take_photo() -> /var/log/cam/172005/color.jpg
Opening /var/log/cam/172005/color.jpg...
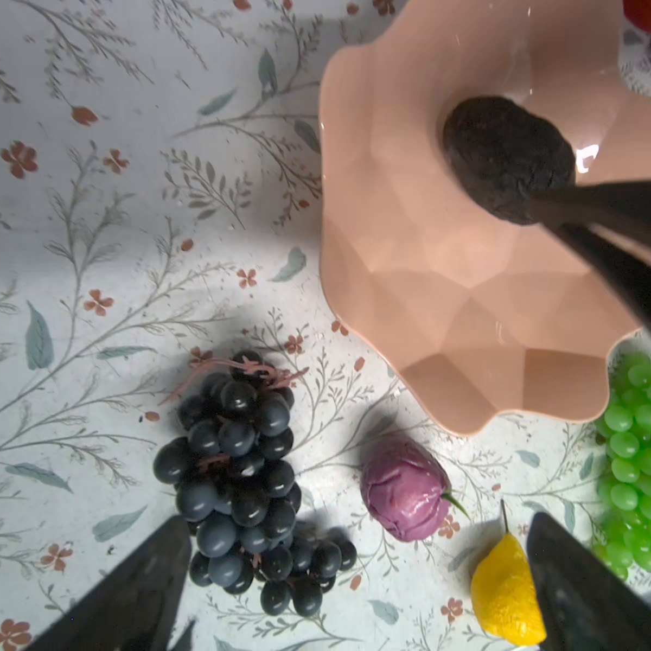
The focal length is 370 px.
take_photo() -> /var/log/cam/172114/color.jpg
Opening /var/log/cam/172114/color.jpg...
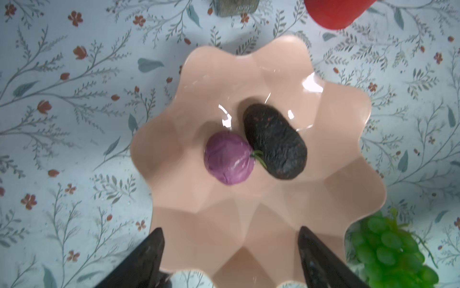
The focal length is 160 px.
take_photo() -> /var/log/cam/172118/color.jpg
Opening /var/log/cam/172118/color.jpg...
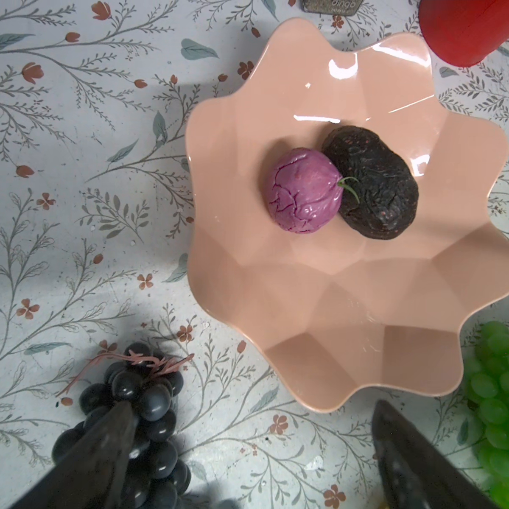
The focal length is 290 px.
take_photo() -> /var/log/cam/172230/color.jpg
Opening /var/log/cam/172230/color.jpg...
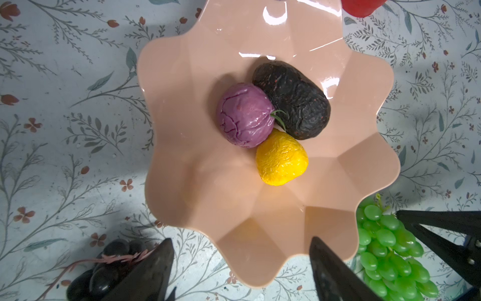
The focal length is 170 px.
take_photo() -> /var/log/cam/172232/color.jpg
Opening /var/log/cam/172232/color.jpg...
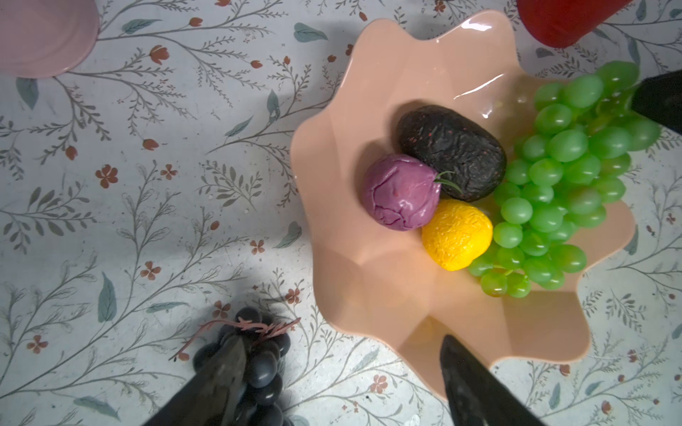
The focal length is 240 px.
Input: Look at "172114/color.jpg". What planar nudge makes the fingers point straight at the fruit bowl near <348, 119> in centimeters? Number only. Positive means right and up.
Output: 13.5, 3.0
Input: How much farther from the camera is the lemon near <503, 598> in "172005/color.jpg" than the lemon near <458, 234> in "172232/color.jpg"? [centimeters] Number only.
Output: 7.4
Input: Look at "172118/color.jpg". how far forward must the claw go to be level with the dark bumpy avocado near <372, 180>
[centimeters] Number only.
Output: 14.4
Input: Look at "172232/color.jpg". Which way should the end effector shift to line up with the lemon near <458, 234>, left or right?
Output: right
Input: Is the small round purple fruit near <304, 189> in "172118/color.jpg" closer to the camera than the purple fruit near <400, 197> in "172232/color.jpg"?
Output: Nope
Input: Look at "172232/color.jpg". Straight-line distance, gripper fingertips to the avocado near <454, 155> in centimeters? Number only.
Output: 14.9
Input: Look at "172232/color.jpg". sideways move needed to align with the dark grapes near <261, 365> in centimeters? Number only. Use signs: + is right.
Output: -4.6
